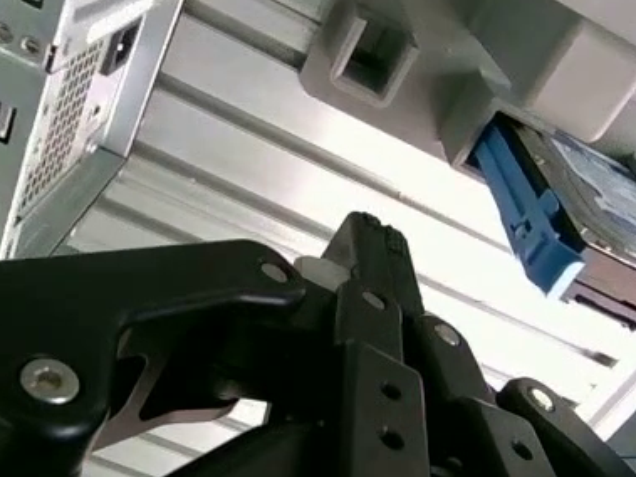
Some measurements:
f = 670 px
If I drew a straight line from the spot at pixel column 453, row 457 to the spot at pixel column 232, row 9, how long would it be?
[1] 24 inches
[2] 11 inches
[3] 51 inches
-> 2
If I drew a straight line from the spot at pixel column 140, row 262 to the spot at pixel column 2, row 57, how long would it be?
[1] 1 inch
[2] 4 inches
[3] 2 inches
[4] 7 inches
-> 2
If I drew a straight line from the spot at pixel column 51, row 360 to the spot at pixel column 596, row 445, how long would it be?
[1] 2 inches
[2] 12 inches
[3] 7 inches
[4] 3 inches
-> 4
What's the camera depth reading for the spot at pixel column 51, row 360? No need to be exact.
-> 3 inches
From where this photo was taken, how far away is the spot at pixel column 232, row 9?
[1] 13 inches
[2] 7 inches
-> 1
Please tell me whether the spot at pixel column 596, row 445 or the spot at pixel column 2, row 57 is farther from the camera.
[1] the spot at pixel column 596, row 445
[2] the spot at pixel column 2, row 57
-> 2
